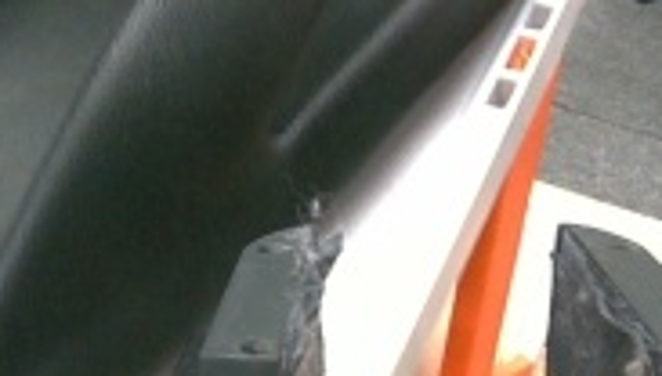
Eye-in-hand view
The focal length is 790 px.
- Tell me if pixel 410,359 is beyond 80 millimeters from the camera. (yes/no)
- Yes.
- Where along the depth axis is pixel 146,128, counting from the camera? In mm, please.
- Approximately 130 millimeters.
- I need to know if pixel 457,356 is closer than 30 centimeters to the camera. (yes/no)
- Yes.
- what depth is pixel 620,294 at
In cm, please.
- Approximately 8.1 centimeters.
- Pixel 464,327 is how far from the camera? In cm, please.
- Approximately 17.6 centimeters.
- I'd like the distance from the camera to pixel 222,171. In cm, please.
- Approximately 13.8 centimeters.
